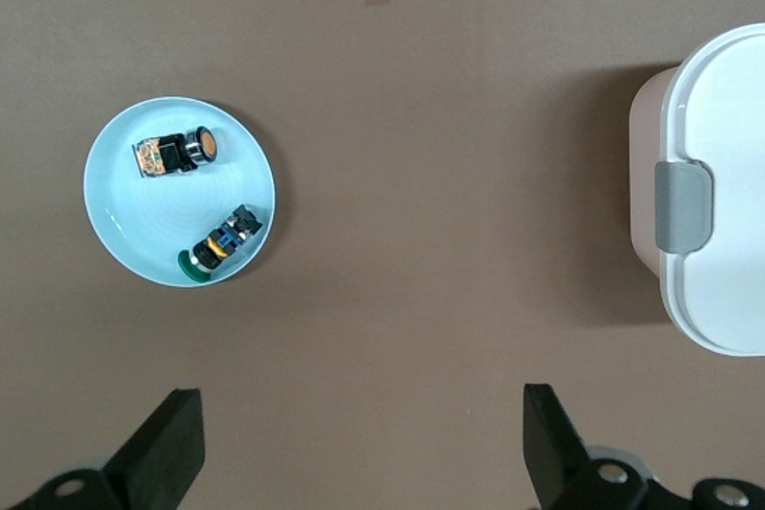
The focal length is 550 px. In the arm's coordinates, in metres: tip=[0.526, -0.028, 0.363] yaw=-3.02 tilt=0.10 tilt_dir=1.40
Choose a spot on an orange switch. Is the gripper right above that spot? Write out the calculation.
Orange switch: at (175, 152)
Where the gripper would land: (401, 184)
Gap right in the image ≈ -0.206 m
Gap up in the image ≈ 0.040 m
Image right, in the arm's axes = (cos(yaw), sin(yaw)) = (cos(-3.02), sin(-3.02)) = (-0.993, -0.121)
Image up, in the arm's axes = (-sin(yaw), cos(yaw)) = (0.121, -0.993)
Move = gap right × image right + gap up × image up = -0.206 × (-0.993, -0.121) + 0.040 × (0.121, -0.993) = (0.209, -0.015) m
Goal = tip + move = (0.526, -0.028) + (0.209, -0.015) = (0.735, -0.043) m
Distance to move = √(0.209² + (-0.015)²) = 0.210 m
Lined up (within 0.02 m)? 0.210 ≥ 0.02, so no
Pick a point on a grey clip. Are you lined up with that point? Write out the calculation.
Grey clip: at (687, 206)
Where the gripper would land: (401, 184)
Gap right in the image ≈ 0.202 m
Gap up in the image ≈ 0.009 m (measured in the arm's xy plane; from this camera angle, the point appears below the landing spot)
Image right, in the arm's axes = (cos(yaw), sin(yaw)) = (cos(-3.02), sin(-3.02)) = (-0.993, -0.121)
Image up, in the arm's axes = (-sin(yaw), cos(yaw)) = (0.121, -0.993)
Move = gap right × image right + gap up × image up = 0.202 × (-0.993, -0.121) + 0.009 × (0.121, -0.993) = (-0.199, -0.033) m
Goal = tip + move = (0.526, -0.028) + (-0.199, -0.033) = (0.327, -0.061) m
Distance to move = √((-0.199)² + (-0.033)²) = 0.202 m
Lined up (within 0.02 m)? 0.202 ≥ 0.02, so no
